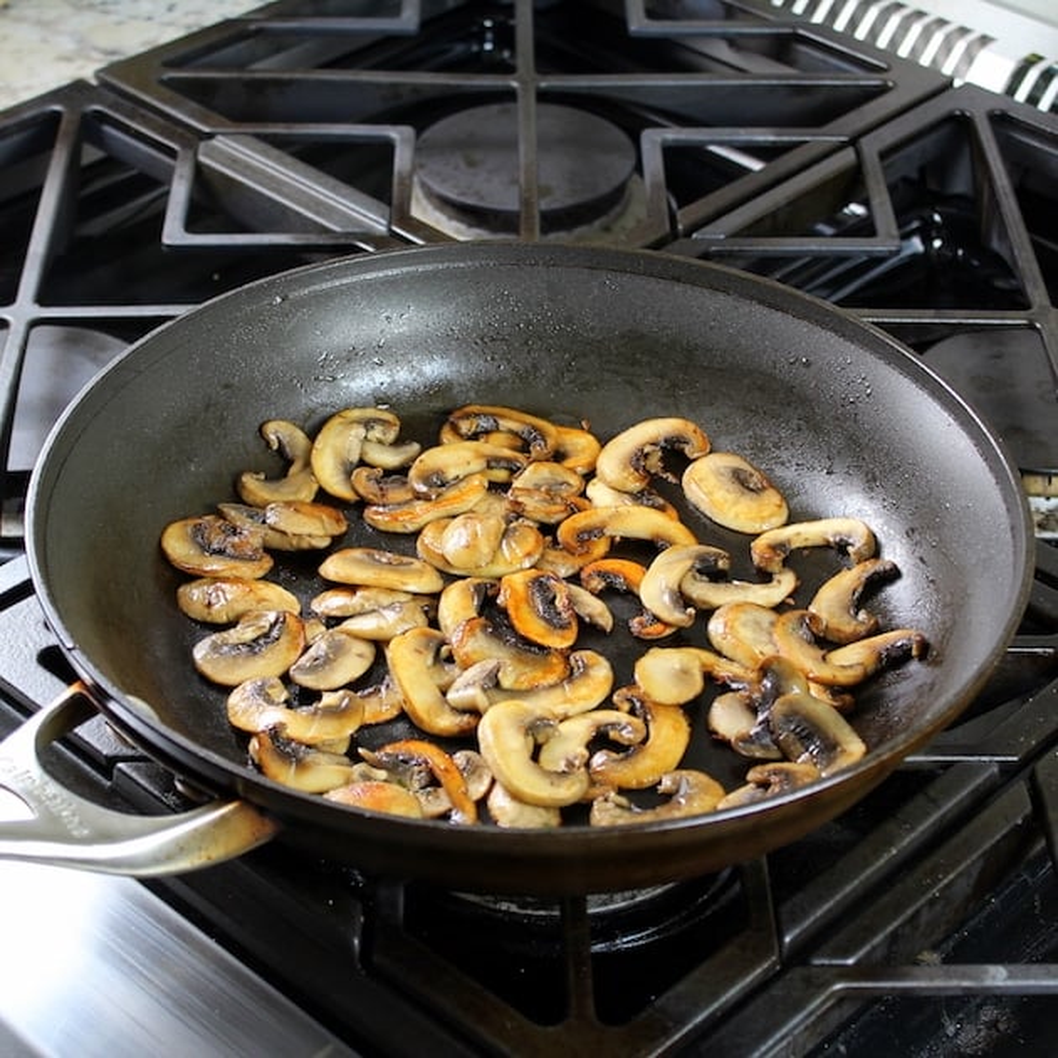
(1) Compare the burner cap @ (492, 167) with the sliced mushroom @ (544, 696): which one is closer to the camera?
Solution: the sliced mushroom
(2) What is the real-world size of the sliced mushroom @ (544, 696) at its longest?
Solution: approximately 47 millimetres
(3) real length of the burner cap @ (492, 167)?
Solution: approximately 88 millimetres
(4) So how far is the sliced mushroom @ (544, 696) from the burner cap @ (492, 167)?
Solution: approximately 306 millimetres
